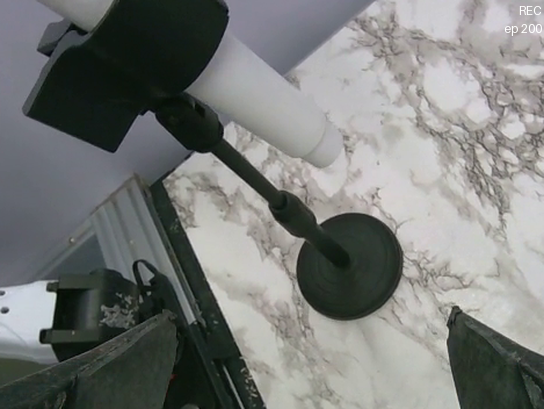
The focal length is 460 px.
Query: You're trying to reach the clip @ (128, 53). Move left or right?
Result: left
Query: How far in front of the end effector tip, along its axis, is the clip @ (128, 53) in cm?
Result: 10.9
